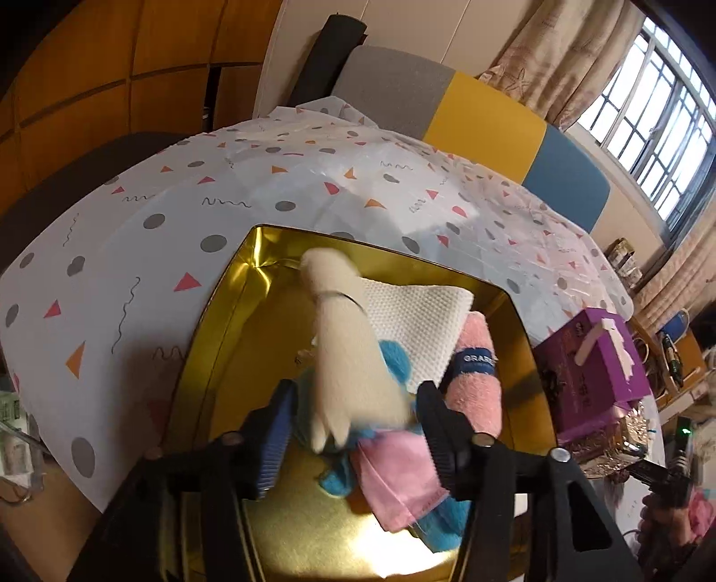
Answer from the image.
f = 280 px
(1) Would pixel x=573, y=409 be farther from the viewpoint than pixel x=345, y=519?
Solution: Yes
(2) Distance between pixel x=573, y=409 and pixel x=398, y=277 please
Report lengths in metres. Tell me briefly.
Solution: Approximately 0.212 m.
(3) What is the distance between the camera and pixel x=264, y=348 (metres)? Answer in a sentence.
Solution: Its depth is about 0.209 m.
(4) Give an estimate of the distance between pixel x=216, y=392 and pixel x=345, y=519. Report lengths in metres. Tell me briefly.
Solution: Straight line: 0.127 m.
(5) For this photo, is pixel x=216, y=392 or pixel x=398, y=277 closer to the camera? Answer in a sentence.
Solution: Pixel x=216, y=392 is nearer the lens.
(6) What distance separates pixel x=207, y=425 from pixel x=264, y=348 (metres)? Tell me briefly.
Solution: Somewhere around 0.077 m.
(7) Distance of pixel x=207, y=425 from the lens (metres)? Tell me briefly.
Solution: 0.158 m from the camera.
(8) Checking: how far is pixel x=250, y=267 from my camera right now (metres)? Answer in a sentence.
Solution: That's 0.244 m.
